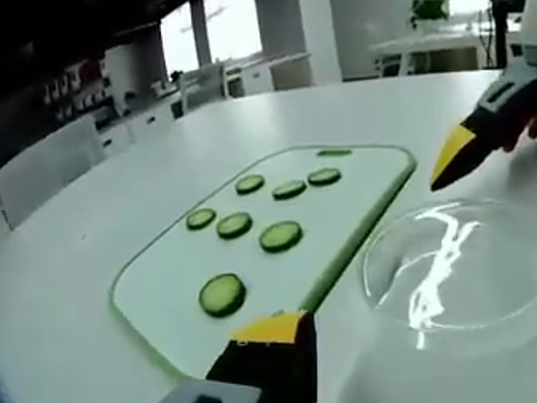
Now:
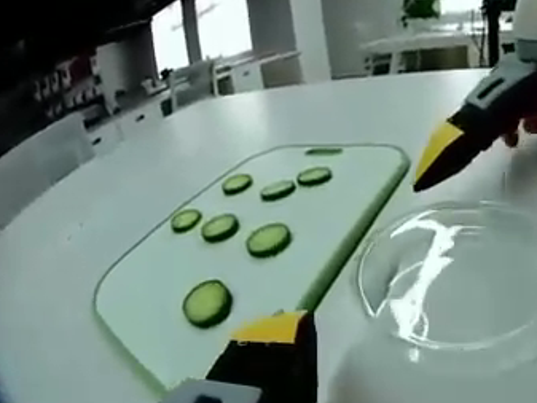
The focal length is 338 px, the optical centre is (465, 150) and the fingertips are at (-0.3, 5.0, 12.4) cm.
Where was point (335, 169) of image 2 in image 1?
[344, 170]
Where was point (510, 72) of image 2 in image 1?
[519, 76]
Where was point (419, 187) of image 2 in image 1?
[436, 187]
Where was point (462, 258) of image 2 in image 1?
[462, 252]
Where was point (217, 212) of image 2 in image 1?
[231, 211]
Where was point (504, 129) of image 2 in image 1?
[514, 131]
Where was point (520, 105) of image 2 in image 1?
[529, 108]
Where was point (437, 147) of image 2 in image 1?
[452, 149]
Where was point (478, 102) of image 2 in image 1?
[489, 106]
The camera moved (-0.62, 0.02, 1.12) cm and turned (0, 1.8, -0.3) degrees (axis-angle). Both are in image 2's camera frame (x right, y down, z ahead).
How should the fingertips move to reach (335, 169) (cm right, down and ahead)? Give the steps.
Same point in image 1: (344, 170)
Lens distortion: small
Without the rotation = (344, 170) rotated by (0, -1.8, 0.3) degrees = (332, 170)
Parallax in x = 332 - 335 = -3 px, too small to triangulate
Depth: about 28.7 cm
Right of the camera: about -11.7 cm
Down from the camera: about 1.7 cm
From the fingertips = (right, down, depth) - fingertips = (-11.7, 1.7, 28.7) - (-0.3, 5.0, 12.4) = (-11.4, -3.3, 16.3) cm
Would the fingertips close on that exact spot? no
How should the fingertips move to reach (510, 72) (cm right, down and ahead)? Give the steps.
Same point in image 1: (519, 76)
Lens distortion: small
Without the rotation = (519, 76) rotated by (0, -1.8, 0.3) degrees = (509, 77)
Parallax in y = 77 - 72 = 5 px, too small to triangulate
Depth: about 23.7 cm
Right of the camera: about 3.3 cm
Down from the camera: about -5.6 cm
From the fingertips = (right, down, depth) - fingertips = (3.3, -5.6, 23.7) - (-0.3, 5.0, 12.4) = (3.6, -10.6, 11.3) cm
Would the fingertips close on that exact spot? no
